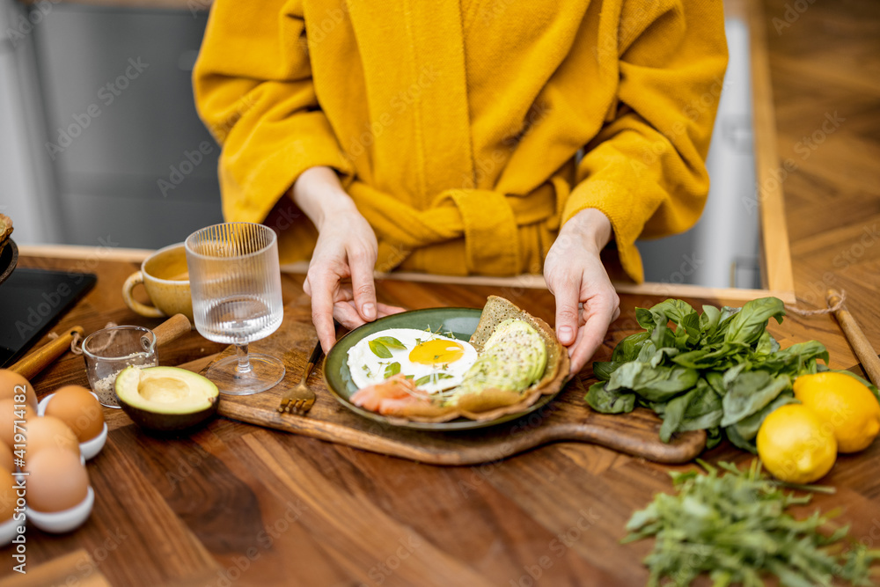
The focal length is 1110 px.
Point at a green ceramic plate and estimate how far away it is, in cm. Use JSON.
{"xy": [421, 322], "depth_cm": 108.6}
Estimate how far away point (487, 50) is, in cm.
118.6
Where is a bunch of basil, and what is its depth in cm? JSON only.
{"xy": [705, 369], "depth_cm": 97.2}
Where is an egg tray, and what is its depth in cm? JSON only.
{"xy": [65, 515], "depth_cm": 86.0}
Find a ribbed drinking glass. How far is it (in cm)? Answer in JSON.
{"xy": [237, 301], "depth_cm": 103.4}
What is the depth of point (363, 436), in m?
0.950
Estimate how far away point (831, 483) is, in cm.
90.6
